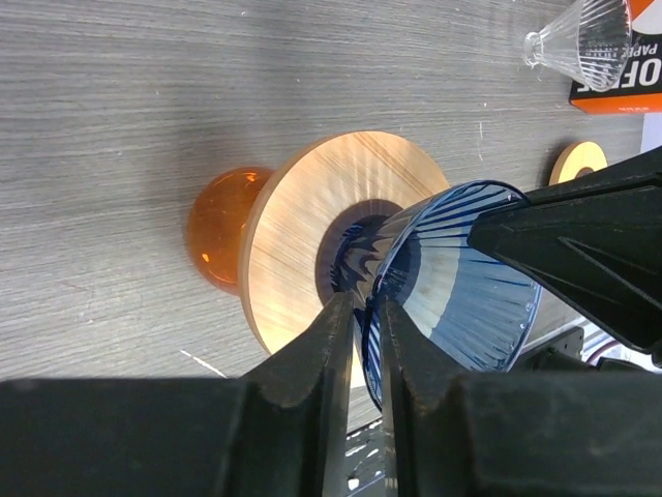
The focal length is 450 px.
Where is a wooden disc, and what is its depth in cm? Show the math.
Location: (294, 238)
Edges: (241, 299), (402, 137)
Size in the image = √((402 − 241)² + (299 − 137)²) = 228 px
Actual size ≈ 10.0 cm
Distance = focal length × actual size ÷ size in the image = 450 × 10.0 ÷ 228 = 19.7 cm
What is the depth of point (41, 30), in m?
0.228
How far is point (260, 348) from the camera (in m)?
0.339
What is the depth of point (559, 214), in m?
0.162
